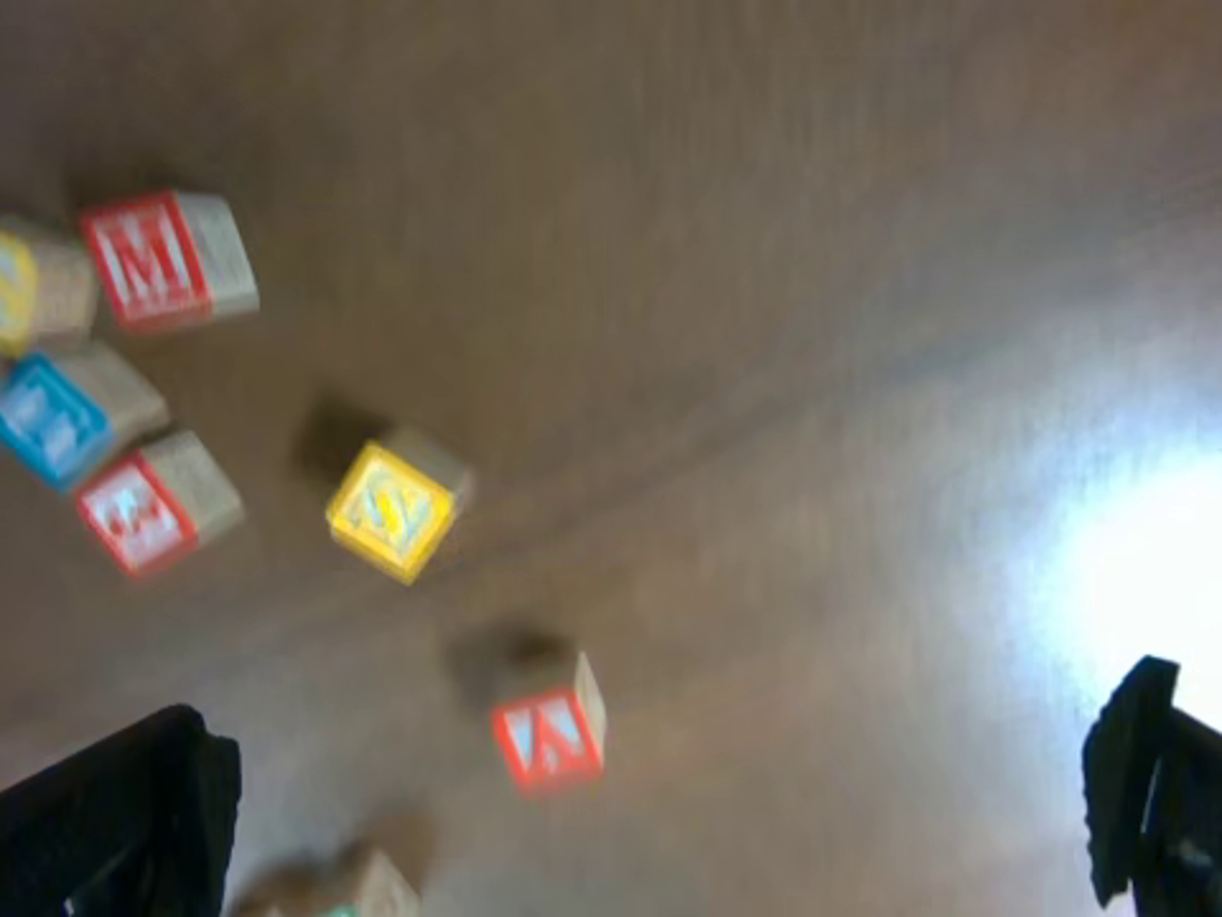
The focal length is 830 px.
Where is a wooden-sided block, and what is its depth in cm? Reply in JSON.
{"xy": [75, 406], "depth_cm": 24.9}
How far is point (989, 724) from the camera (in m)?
0.300
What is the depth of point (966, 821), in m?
0.311
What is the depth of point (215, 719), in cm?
31.0
